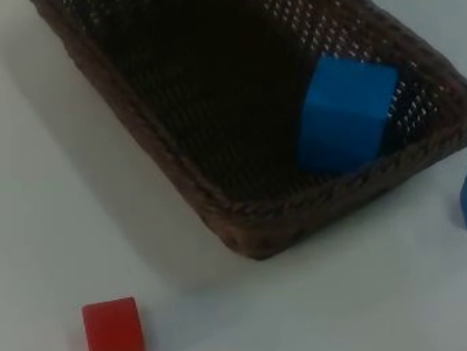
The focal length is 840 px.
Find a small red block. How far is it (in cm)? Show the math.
Position in the image: (116, 339)
Edges: (89, 342), (141, 331)
Size in the image = sqrt((141 - 89)^2 + (342 - 331)^2) = 53 px
Actual size: about 2.8 cm
Depth = focal length * actual size / size in the image = 840 * 2.8 / 53 = 44.4 cm
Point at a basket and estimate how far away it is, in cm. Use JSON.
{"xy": [198, 15], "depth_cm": 64.8}
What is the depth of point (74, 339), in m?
0.471
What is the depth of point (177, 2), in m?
0.644
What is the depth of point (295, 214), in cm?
43.7
